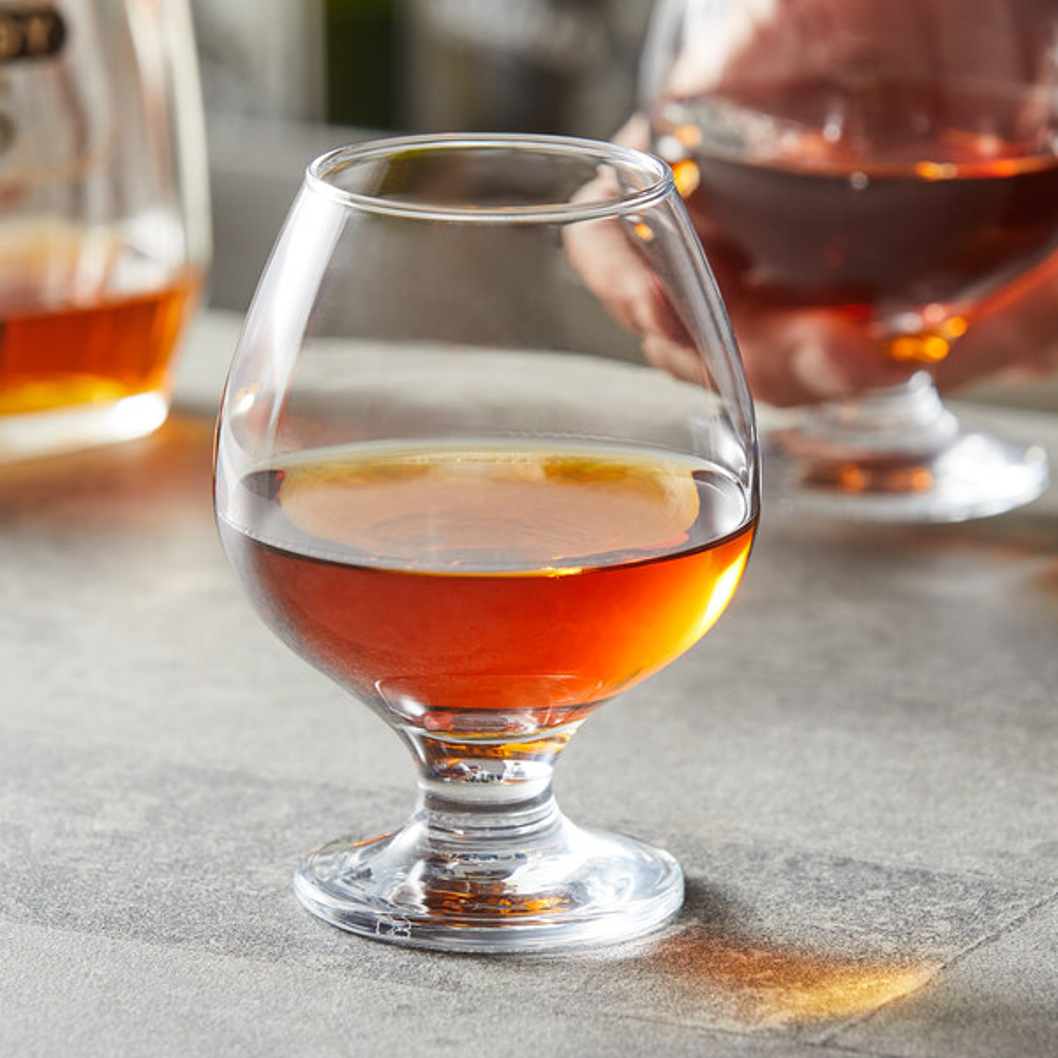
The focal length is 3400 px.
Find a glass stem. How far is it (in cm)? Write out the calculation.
Location: (487, 789)
Opposite edges: (420, 790), (551, 789)
Size in the image = sqrt((551 - 420)^2 + (790 - 789)^2) = 131 px
Real size: about 2.2 cm
Depth = focal length * real size / size in the image = 3400 * 2.2 / 131 = 57.1 cm
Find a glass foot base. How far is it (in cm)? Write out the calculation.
Location: (492, 889)
Opposite edges: (295, 886), (679, 889)
Size in the image = sqrt((679 - 295)^2 + (889 - 886)^2) = 384 px
Real size: about 6.3 cm
Depth = focal length * real size / size in the image = 3400 * 6.3 / 384 = 55.8 cm
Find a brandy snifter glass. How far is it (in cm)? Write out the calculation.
Location: (485, 503)
Opposite edges: (485, 136), (492, 947)
Size in the image = sqrt((492 - 485)^2 + (947 - 136)^2) = 811 px
Real size: about 13.2 cm
Depth = focal length * real size / size in the image = 3400 * 13.2 / 811 = 55.3 cm
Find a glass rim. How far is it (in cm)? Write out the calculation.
Location: (496, 214)
Opposite edges: (305, 171), (672, 182)
Size in the image = sqrt((672 - 305)^2 + (182 - 171)^2) = 367 px
Real size: about 6.0 cm
Depth = focal length * real size / size in the image = 3400 * 6.0 / 367 = 55.6 cm
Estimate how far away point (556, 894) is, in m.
0.559
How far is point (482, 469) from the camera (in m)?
0.566
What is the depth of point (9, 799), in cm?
60.5
